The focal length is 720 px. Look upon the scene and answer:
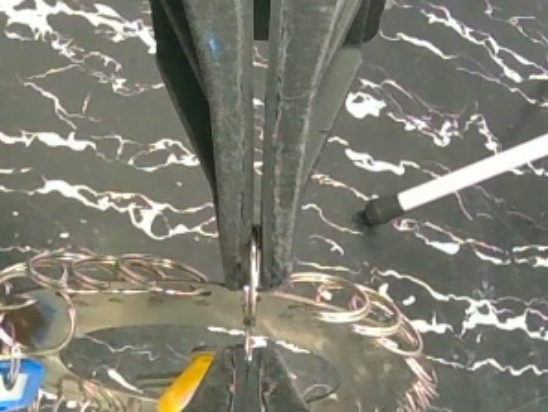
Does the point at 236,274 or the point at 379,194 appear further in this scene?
the point at 379,194

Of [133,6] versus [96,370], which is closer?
[96,370]

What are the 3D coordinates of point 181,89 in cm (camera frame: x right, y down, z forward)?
(-2.3, -2.8, 17.8)

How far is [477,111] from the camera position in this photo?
2.107ft

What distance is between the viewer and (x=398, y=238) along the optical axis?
53.6cm

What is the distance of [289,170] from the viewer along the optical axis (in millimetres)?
147

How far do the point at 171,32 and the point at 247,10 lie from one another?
0.036m

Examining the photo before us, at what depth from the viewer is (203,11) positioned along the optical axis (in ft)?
0.464

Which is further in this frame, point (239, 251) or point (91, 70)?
point (91, 70)

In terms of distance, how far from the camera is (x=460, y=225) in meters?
0.571

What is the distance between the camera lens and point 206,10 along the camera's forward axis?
141 mm

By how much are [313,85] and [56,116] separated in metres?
0.344

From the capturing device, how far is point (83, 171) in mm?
445

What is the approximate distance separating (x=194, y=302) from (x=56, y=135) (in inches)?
5.31

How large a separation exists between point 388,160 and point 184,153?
17.0 centimetres

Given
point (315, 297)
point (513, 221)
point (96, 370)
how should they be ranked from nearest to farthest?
point (96, 370), point (315, 297), point (513, 221)

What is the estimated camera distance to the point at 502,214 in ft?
1.964

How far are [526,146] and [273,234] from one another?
1.238 feet

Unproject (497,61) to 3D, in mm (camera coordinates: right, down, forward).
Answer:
(208, -133, 689)

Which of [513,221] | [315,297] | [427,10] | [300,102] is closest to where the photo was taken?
[300,102]

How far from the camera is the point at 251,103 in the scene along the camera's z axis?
0.149 m

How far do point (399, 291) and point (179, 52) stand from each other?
0.370 metres

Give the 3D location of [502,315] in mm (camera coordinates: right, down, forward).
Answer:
(174, 84, 548)
